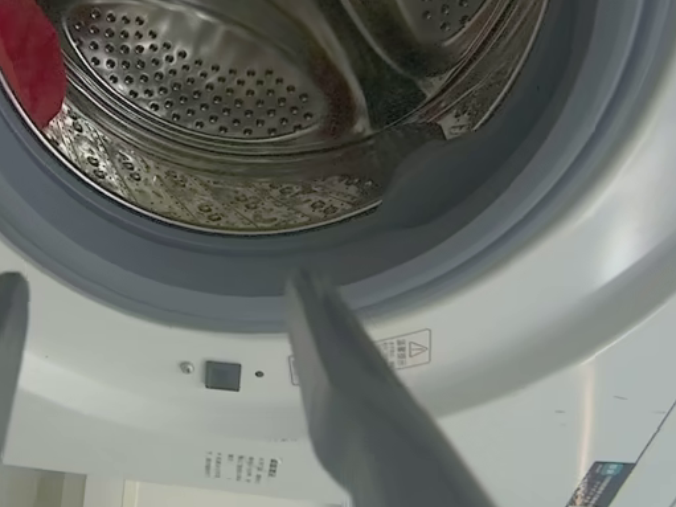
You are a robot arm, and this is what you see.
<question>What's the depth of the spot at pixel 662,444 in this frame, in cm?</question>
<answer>Roughly 43.3cm.</answer>
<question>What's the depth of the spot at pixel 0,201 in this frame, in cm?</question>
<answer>Roughly 32.3cm.</answer>
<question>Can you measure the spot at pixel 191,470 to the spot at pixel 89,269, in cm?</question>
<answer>Roughly 16.3cm.</answer>
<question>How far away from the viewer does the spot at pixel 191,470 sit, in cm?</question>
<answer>Roughly 42.9cm.</answer>
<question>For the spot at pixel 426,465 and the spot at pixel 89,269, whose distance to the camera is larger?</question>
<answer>The spot at pixel 89,269.</answer>
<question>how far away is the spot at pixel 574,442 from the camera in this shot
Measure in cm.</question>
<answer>Roughly 42.5cm.</answer>
